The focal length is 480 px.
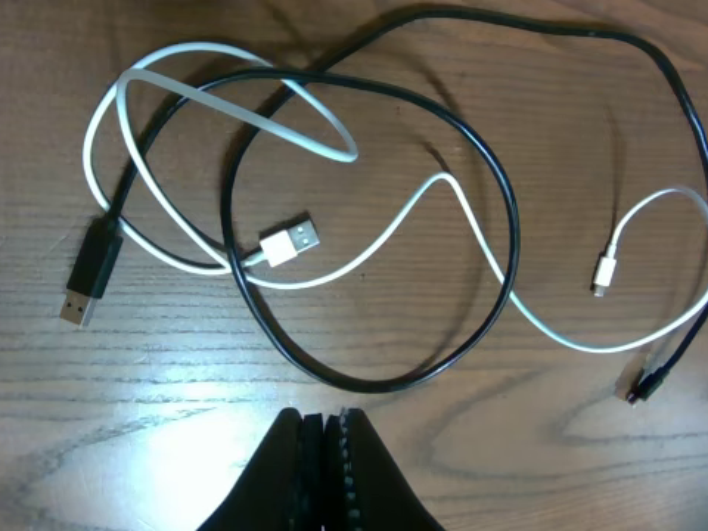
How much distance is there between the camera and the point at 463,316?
0.271 meters

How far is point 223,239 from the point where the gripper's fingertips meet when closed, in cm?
13.4

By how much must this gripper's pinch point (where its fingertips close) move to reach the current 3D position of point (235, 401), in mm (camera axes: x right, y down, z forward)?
(-52, 33, 138)

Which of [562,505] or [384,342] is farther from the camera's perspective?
[562,505]

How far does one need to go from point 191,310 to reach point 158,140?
0.250ft

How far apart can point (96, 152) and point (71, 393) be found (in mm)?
106

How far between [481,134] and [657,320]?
0.612ft

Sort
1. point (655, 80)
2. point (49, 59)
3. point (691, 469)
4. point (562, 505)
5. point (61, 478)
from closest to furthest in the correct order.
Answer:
point (49, 59)
point (61, 478)
point (655, 80)
point (562, 505)
point (691, 469)

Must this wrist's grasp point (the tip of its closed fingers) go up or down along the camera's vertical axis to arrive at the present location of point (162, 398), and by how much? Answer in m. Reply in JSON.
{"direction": "down", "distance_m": 0.029}

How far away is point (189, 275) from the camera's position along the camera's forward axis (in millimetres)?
213

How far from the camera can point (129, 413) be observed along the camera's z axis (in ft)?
0.707

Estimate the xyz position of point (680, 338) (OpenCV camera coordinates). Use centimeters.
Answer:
(22.4, 5.0, 34.0)

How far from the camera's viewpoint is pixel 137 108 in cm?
19.1

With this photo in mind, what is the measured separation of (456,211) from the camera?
0.255 metres

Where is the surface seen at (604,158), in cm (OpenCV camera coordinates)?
(14.3, -6.1, 28.3)

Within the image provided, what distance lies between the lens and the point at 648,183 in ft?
0.982

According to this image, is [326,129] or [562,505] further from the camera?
[562,505]

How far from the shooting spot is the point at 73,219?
191 mm

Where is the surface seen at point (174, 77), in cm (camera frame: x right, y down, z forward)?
(-7.4, -7.8, 19.3)

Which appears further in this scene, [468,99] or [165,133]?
[468,99]

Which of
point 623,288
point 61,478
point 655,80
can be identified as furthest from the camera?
point 623,288

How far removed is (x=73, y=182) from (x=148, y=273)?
1.89 inches

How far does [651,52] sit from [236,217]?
246 millimetres

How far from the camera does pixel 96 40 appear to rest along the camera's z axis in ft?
0.593

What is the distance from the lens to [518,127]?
0.847 ft

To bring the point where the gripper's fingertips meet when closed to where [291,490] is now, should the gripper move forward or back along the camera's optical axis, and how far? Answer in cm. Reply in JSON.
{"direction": "back", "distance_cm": 3.1}

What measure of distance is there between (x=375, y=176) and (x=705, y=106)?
0.221 metres
